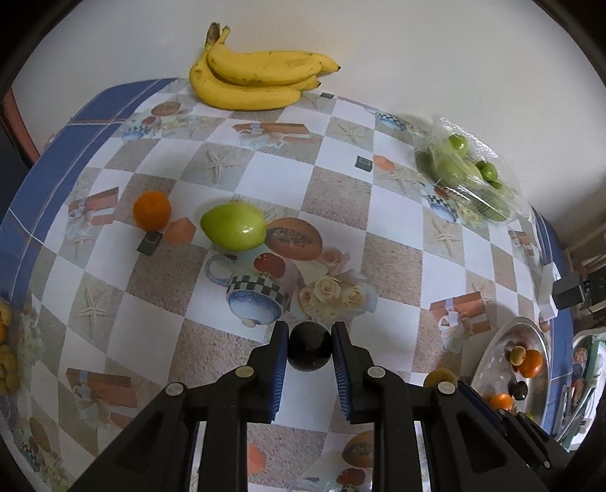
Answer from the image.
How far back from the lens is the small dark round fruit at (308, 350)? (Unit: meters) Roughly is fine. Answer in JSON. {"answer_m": 0.11}
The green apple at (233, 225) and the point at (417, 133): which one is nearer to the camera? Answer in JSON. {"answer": "green apple at (233, 225)"}
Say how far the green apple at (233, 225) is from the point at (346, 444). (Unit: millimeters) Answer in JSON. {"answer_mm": 200}
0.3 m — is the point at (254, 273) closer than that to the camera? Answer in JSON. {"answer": true}
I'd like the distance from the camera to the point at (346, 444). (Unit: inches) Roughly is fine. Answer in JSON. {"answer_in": 6}
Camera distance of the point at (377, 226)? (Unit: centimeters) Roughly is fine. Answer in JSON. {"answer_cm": 23}
